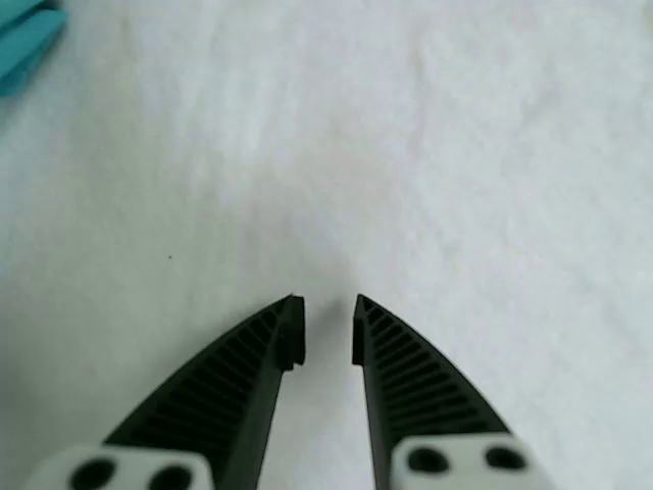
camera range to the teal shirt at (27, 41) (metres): 0.12
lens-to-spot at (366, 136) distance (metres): 0.13
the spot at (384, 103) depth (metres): 0.13
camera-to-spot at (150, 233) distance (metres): 0.13
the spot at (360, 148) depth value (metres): 0.13
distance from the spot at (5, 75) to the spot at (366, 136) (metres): 0.10
